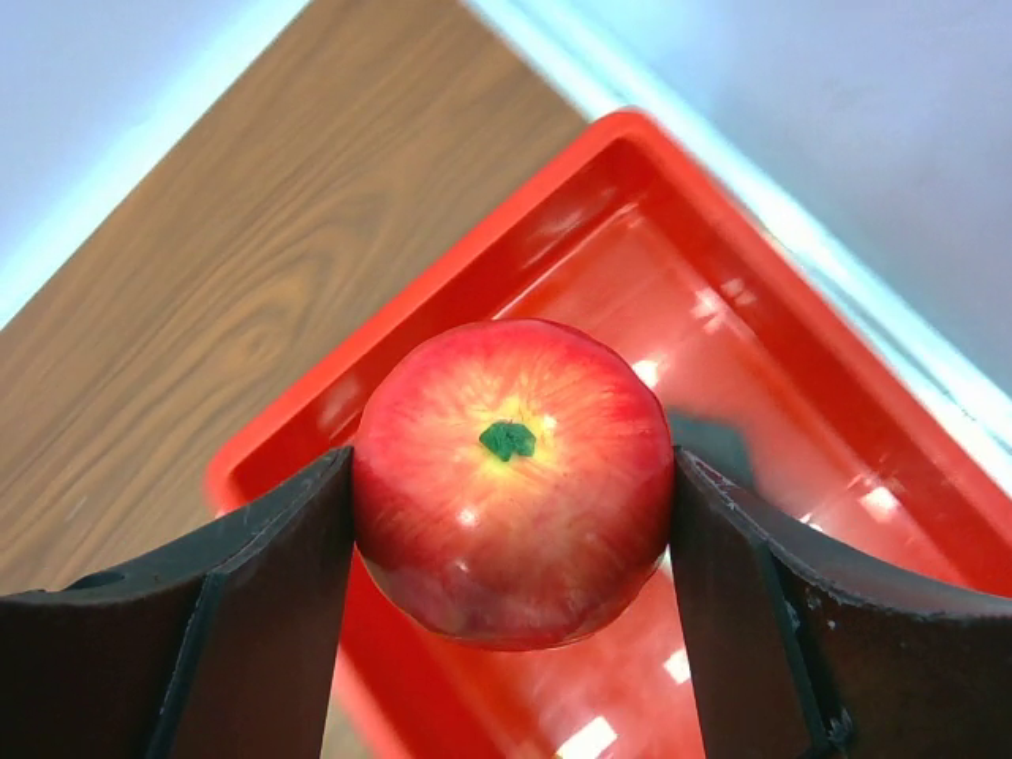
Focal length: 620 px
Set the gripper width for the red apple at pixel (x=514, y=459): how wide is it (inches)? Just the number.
2.6
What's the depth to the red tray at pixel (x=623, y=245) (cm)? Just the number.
36.5
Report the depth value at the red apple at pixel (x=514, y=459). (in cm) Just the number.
11.6
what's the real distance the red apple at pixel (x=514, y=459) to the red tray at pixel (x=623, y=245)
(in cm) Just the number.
27.5
